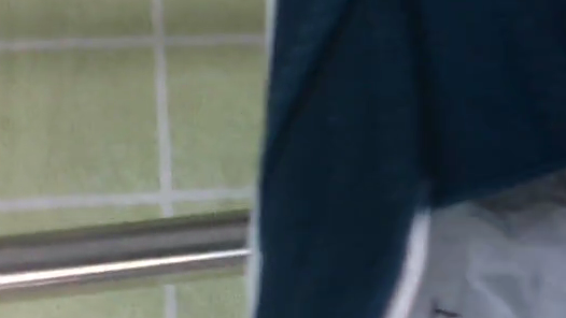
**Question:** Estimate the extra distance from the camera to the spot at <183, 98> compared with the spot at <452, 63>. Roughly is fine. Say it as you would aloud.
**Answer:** Fourteen centimetres

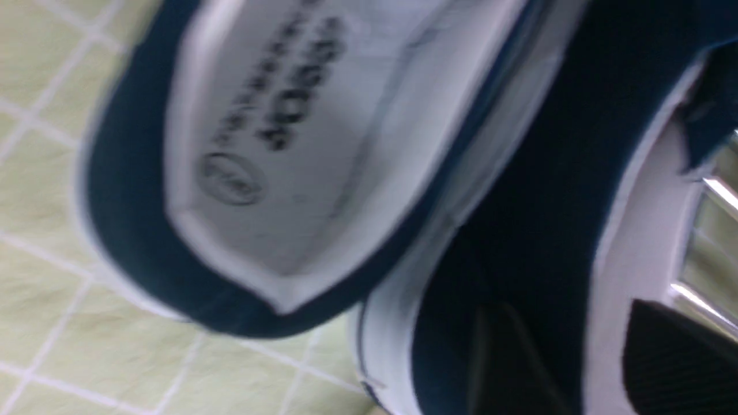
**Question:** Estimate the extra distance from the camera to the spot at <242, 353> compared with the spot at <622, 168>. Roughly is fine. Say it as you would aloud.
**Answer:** Eleven centimetres

